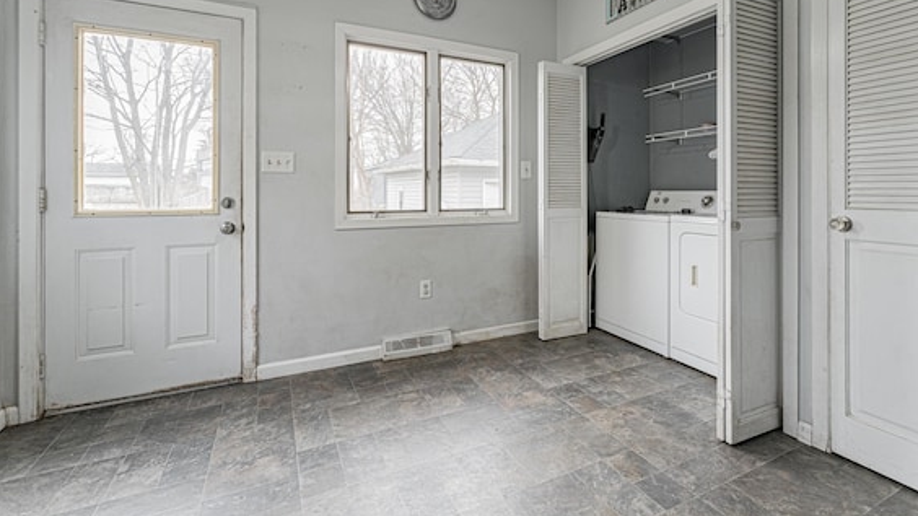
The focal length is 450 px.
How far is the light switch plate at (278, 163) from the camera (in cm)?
275.6
